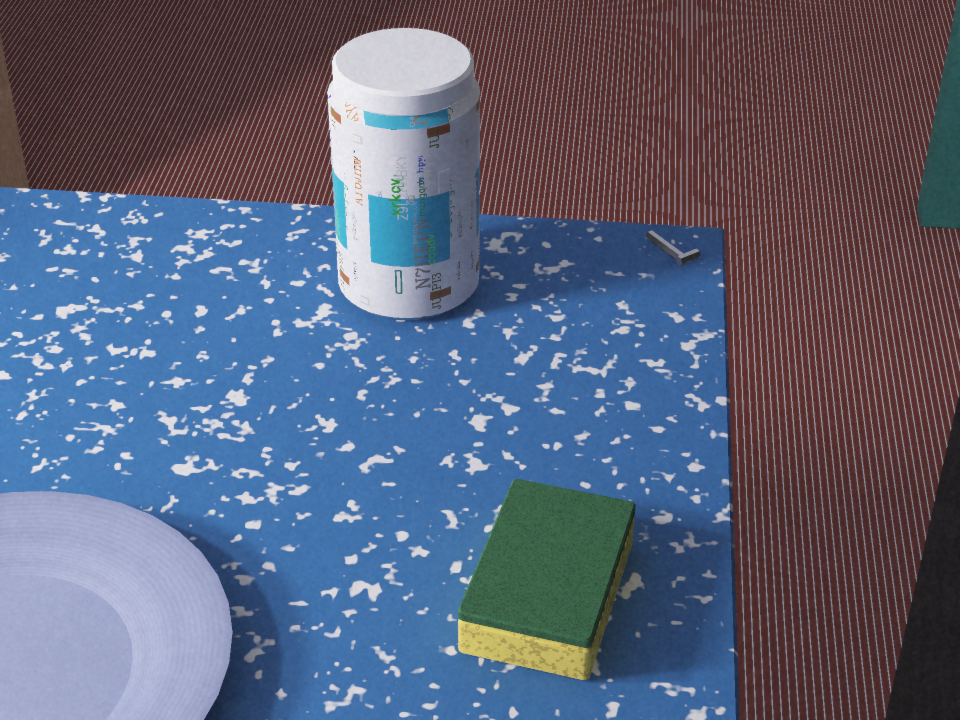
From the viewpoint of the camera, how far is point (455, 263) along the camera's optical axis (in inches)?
38.00

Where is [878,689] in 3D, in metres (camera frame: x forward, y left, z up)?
(1.854, -0.438, -0.362)

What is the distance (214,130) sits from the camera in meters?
2.811

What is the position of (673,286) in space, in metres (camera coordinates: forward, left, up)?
(1.012, -0.116, 0.044)

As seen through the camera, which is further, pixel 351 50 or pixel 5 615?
pixel 351 50

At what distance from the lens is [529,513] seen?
812 millimetres

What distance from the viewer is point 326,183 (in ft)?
8.795

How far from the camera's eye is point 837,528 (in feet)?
6.747

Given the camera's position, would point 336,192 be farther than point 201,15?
No

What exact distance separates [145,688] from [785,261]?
74.23 inches

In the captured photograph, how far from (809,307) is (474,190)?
1542 millimetres

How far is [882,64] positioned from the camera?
3006mm

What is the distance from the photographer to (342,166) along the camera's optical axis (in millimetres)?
933

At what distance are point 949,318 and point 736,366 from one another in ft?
1.104

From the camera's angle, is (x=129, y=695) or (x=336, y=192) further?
(x=336, y=192)

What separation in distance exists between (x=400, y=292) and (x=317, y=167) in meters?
1.789

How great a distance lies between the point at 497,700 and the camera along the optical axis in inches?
29.77
